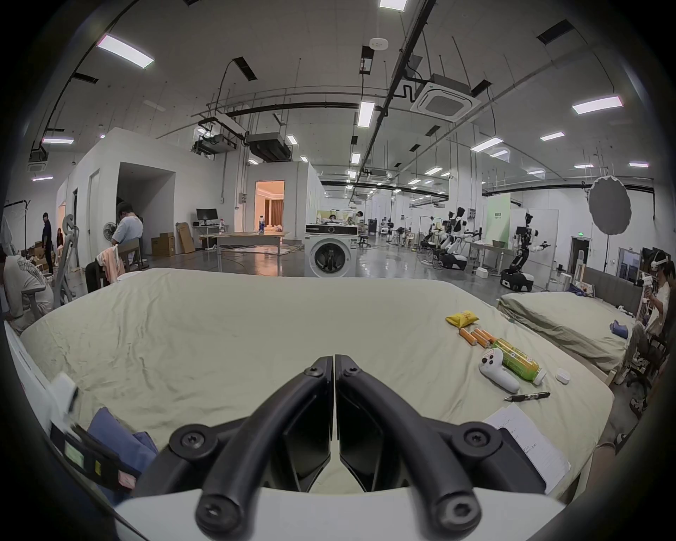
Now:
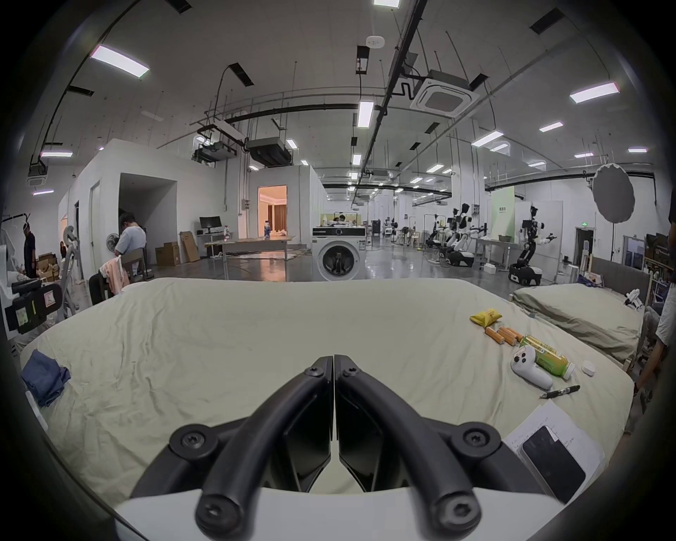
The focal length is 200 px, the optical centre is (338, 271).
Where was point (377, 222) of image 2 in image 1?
[374, 221]
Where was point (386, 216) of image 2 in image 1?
[383, 215]
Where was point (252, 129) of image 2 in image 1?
[253, 124]
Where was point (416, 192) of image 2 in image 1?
[414, 193]
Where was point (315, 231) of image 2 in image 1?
[308, 228]
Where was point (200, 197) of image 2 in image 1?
[198, 189]
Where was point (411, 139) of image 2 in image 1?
[411, 140]
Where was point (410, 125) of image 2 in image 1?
[410, 127]
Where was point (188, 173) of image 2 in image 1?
[187, 164]
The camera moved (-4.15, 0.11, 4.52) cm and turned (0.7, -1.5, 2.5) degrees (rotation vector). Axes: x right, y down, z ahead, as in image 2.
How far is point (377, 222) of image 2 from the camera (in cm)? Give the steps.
In image 1: (374, 221)
Lens distortion: small
Corrected for the turn = (374, 221) rotated by (-0.7, 1.5, -2.5) degrees = (377, 222)
Shift in x = 377 − 377 = 0 px, too small to triangulate
Estimated depth ≈ 758.4 cm
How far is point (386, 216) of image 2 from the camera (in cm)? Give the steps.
In image 1: (383, 215)
Lens distortion: small
Corrected for the turn = (383, 215) rotated by (-0.7, 1.5, -2.5) degrees = (386, 215)
Shift in y = 215 − 216 = -1 px, too small to triangulate
Estimated depth ≈ 777.0 cm
